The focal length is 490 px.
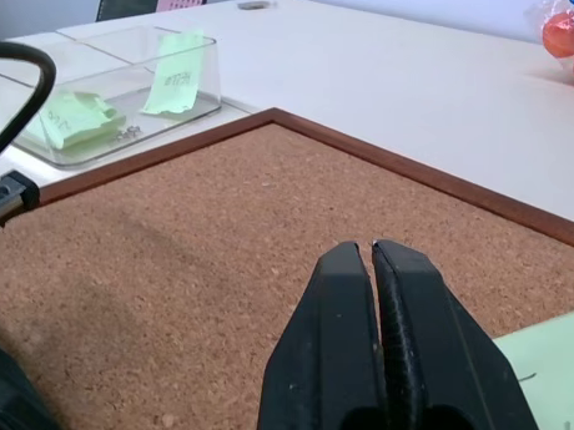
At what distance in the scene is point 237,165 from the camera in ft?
0.97

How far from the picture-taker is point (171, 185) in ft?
0.91

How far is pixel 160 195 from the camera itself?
0.27 meters

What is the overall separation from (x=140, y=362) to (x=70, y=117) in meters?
0.23

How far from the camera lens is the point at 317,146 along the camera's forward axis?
31.4cm

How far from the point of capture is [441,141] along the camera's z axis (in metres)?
0.34

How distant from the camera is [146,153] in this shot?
0.31 metres

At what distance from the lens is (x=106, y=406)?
15.6cm

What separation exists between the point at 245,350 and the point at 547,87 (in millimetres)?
391

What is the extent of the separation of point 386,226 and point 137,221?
0.12m

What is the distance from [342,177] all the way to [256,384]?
0.480ft

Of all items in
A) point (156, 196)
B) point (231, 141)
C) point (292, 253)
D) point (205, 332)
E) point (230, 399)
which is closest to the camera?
point (230, 399)

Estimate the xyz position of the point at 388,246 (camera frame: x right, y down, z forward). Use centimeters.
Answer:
(1.9, 0.6, 9.3)

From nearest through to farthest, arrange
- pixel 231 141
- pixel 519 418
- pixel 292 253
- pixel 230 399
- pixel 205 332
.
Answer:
1. pixel 519 418
2. pixel 230 399
3. pixel 205 332
4. pixel 292 253
5. pixel 231 141

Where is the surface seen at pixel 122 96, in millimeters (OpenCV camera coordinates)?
(-119, -87, 362)

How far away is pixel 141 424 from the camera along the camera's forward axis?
150 millimetres

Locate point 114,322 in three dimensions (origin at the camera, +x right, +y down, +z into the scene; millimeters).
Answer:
(-65, 40, 187)

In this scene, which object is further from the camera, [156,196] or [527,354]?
[156,196]

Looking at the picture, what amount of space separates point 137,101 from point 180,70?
0.130ft

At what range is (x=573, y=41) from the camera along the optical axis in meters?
0.41

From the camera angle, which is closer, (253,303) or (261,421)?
(261,421)

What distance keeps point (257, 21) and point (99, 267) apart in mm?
558

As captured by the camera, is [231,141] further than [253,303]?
Yes
